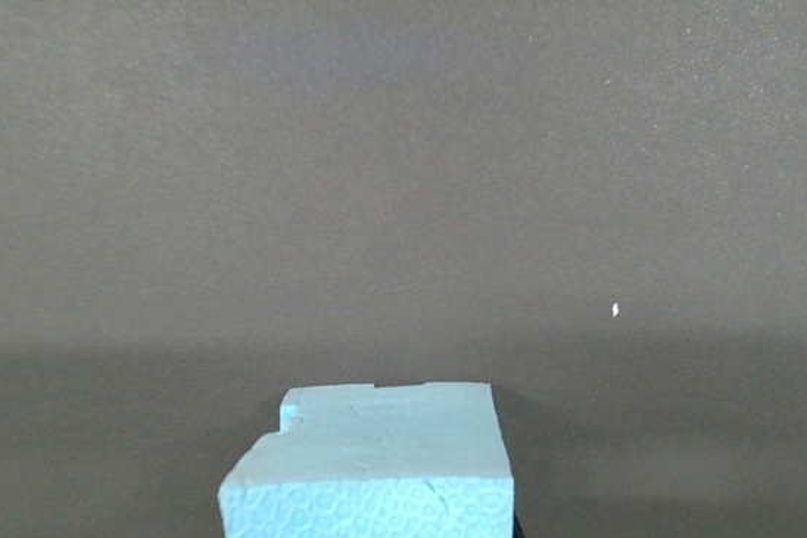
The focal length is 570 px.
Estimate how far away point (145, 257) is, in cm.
15.9
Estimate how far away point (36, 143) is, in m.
0.154
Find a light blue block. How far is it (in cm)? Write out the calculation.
Position in the image: (367, 513)
Edges: (224, 527), (511, 527)
Size in pixels = 511 − 224 = 287 px
Real size ≈ 5.4 cm
Depth = focal length × real size ÷ size in pixels = 570 × 5.4 ÷ 287 = 10.7 cm
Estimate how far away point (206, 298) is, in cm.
16.1
